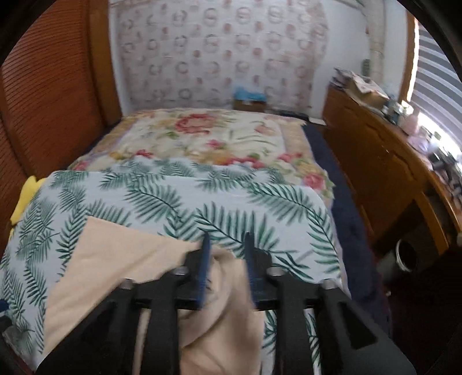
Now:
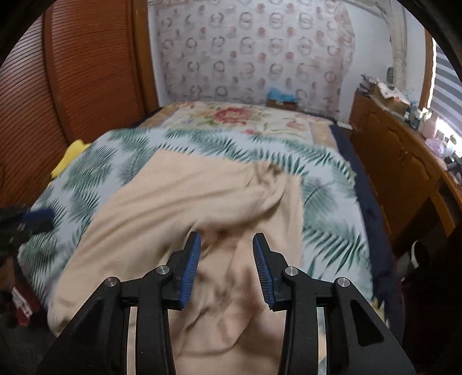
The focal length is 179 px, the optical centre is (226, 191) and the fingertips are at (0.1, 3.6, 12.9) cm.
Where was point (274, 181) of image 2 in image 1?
[221, 276]
